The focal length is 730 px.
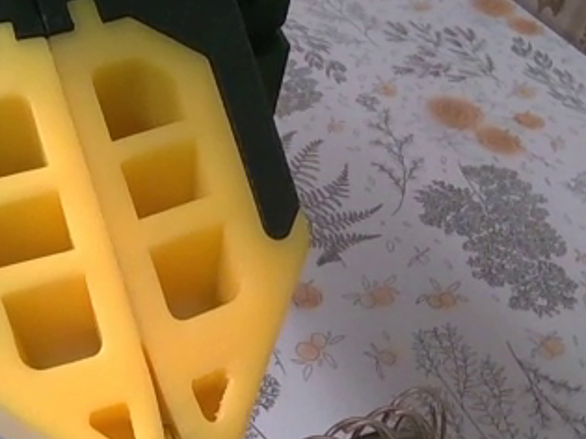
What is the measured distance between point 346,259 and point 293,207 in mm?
347

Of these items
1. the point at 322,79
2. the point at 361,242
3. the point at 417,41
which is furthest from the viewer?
the point at 417,41

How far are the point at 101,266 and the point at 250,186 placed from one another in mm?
22

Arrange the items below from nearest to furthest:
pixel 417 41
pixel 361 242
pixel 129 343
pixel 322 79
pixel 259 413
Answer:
pixel 129 343 → pixel 259 413 → pixel 361 242 → pixel 322 79 → pixel 417 41

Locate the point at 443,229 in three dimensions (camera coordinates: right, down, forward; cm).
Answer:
(9.3, 0.7, 47.2)

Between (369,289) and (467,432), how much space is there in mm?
99

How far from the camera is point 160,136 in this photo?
0.094 metres

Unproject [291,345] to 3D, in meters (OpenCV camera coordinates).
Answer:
(-0.002, 0.068, 0.391)

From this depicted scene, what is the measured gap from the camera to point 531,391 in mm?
389

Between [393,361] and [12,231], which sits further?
[393,361]

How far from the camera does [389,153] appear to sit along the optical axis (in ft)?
1.711

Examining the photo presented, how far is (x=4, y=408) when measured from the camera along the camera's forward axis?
0.270 feet

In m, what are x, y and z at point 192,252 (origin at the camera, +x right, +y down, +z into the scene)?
(-0.013, 0.004, 0.096)

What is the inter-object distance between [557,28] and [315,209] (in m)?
0.380

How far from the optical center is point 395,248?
45.4cm

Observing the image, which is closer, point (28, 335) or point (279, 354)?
point (28, 335)

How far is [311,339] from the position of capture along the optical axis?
395 mm

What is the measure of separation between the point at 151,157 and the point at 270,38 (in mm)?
66

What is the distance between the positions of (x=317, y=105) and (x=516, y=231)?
17.2 centimetres

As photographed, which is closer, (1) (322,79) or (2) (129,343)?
(2) (129,343)

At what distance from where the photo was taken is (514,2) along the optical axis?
704mm

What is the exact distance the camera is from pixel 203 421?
0.090 metres

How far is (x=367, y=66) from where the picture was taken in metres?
0.600
